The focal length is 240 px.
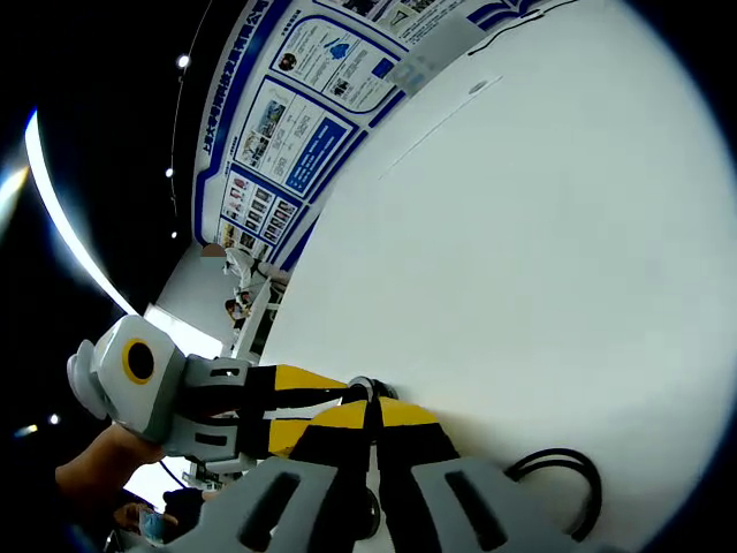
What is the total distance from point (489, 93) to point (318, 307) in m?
0.395

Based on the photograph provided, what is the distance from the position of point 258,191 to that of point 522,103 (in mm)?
3088

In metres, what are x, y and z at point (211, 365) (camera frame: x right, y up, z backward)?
(-0.120, -0.060, -0.145)

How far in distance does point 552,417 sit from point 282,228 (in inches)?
136.09

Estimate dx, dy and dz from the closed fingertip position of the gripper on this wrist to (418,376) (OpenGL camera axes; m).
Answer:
(0.022, 0.009, -0.007)

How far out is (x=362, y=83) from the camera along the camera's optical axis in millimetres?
1494

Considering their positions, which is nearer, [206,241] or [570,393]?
[570,393]

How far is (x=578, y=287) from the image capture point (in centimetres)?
7.5

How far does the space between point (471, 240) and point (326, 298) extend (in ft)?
0.779

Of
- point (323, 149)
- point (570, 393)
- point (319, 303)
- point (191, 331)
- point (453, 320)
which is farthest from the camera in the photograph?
point (191, 331)

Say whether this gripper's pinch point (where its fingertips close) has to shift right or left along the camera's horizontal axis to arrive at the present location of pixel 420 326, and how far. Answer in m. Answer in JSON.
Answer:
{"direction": "right", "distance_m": 0.026}

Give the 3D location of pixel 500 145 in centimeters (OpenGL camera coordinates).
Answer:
(10.8, 11.9, -16.2)

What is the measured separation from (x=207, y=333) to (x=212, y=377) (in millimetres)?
4178

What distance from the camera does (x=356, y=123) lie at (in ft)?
6.055

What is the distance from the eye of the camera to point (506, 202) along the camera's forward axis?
134 millimetres

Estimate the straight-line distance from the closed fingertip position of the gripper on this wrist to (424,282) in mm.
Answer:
85

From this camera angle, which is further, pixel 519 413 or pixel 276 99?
pixel 276 99

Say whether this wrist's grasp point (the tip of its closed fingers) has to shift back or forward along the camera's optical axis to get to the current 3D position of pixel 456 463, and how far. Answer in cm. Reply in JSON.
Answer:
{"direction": "back", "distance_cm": 7.0}

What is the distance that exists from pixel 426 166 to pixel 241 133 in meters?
2.656

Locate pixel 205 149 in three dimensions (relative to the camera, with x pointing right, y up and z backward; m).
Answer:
(-2.009, 1.632, -2.068)

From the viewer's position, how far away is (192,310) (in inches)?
128.85

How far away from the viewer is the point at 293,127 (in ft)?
6.220

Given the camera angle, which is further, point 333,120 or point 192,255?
point 192,255

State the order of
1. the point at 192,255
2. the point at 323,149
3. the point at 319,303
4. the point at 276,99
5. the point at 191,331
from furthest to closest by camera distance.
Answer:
the point at 192,255, the point at 191,331, the point at 323,149, the point at 276,99, the point at 319,303

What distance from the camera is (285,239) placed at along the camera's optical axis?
331.9cm

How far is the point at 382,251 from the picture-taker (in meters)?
0.257

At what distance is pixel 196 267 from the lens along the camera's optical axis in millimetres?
3504
